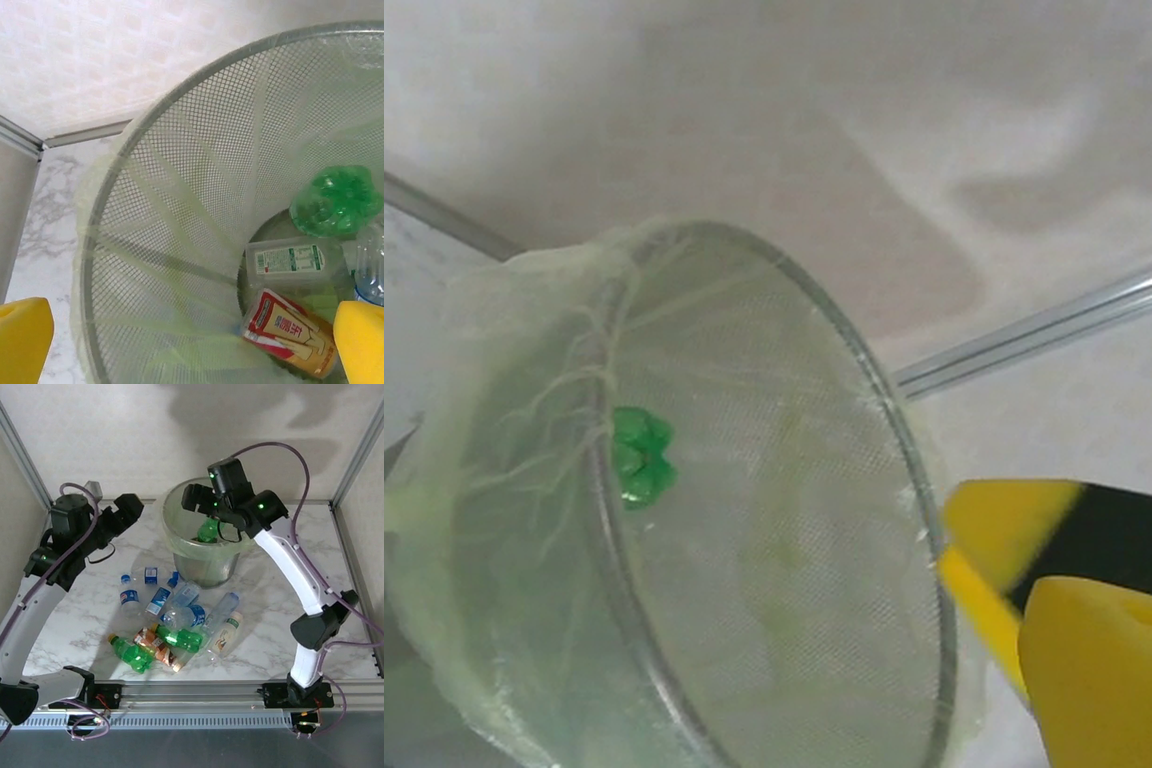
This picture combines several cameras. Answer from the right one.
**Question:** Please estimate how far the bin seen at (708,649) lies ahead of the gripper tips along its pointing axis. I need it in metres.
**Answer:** around 0.248 metres

